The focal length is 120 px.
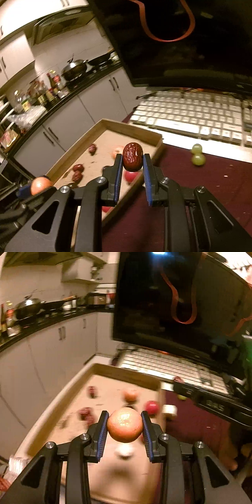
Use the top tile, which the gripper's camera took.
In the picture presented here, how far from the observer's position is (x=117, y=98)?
122.7 cm

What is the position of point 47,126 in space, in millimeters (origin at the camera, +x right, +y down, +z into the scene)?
(-614, -2, 783)

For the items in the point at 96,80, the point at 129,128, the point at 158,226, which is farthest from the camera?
the point at 96,80

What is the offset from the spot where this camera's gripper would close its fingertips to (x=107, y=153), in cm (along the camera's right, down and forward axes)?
(-5.3, 2.7, 15.7)

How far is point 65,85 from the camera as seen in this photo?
3.773 ft

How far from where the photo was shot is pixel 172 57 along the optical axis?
10.04 inches

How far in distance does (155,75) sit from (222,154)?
282mm

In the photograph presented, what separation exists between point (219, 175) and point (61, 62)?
5.335ft

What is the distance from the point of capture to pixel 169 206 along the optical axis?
5.1 cm

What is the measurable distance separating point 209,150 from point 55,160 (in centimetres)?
105.5

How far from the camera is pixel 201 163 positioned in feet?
0.558

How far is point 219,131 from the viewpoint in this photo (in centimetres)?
18.2

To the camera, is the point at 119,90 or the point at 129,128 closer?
the point at 129,128

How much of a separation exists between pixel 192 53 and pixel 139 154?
0.872 feet

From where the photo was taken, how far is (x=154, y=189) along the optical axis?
0.069 metres

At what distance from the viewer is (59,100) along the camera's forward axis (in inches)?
34.05

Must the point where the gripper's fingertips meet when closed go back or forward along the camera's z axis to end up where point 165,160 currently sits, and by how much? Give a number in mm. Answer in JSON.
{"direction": "forward", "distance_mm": 89}

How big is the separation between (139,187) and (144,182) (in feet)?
0.043

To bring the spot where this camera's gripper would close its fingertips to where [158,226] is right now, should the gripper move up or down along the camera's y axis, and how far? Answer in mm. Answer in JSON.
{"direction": "down", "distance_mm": 113}

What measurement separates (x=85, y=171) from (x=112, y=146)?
3.70 inches

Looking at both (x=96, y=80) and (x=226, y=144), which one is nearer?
(x=226, y=144)

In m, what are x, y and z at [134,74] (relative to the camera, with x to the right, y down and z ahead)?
(0.028, -0.173, 0.373)

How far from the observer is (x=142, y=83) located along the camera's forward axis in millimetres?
388

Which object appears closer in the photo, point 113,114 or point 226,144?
point 226,144

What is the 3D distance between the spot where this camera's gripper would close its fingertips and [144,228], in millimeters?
122

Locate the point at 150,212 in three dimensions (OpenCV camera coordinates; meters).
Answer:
(0.037, 0.138, 0.152)

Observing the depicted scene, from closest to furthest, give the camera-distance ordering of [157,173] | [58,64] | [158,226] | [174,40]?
[157,173]
[158,226]
[174,40]
[58,64]
